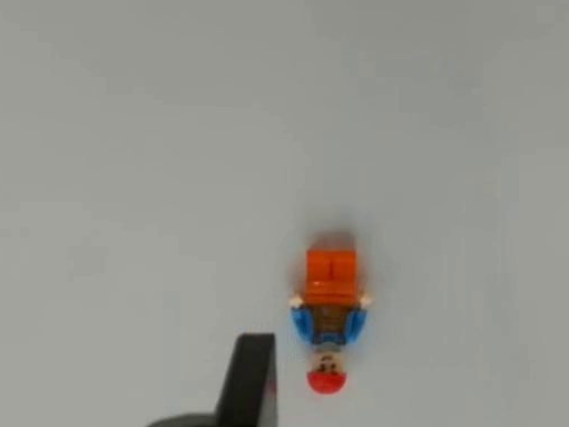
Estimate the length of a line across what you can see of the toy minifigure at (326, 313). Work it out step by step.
True size: about 3.8 cm
Opposite edges: (309, 366), (348, 250)
Size in pixels = sqrt((348 - 309)^2 + (366 - 250)^2) = 122 px
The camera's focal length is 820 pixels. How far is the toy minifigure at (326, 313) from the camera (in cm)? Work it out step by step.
Distance from the camera = focal length * true size / size in pixels = 820 * 3.8 / 122 = 25.5 cm
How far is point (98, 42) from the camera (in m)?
0.250
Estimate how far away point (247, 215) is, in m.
0.254
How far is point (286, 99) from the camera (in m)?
0.253
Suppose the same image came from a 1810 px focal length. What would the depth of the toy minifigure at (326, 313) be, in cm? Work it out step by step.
Distance from the camera = focal length * true size / size in pixels = 1810 * 3.8 / 122 = 56.4 cm
